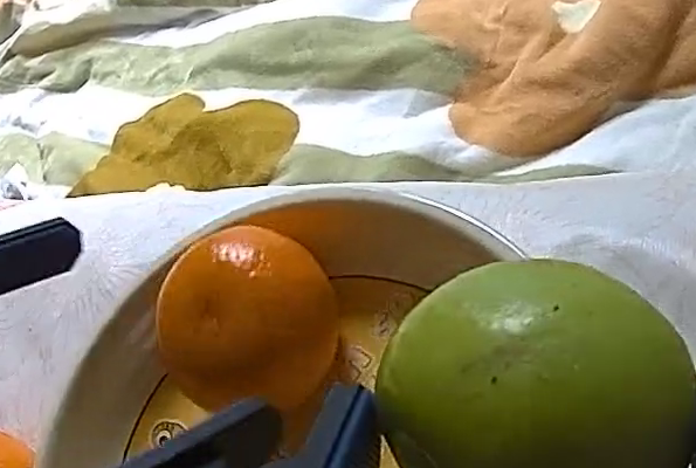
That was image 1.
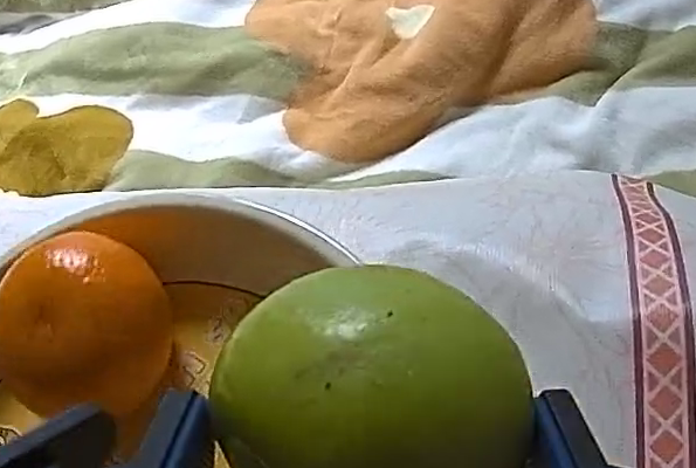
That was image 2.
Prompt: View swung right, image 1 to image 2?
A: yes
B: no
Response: A: yes

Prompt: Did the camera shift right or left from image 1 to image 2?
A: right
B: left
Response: A: right

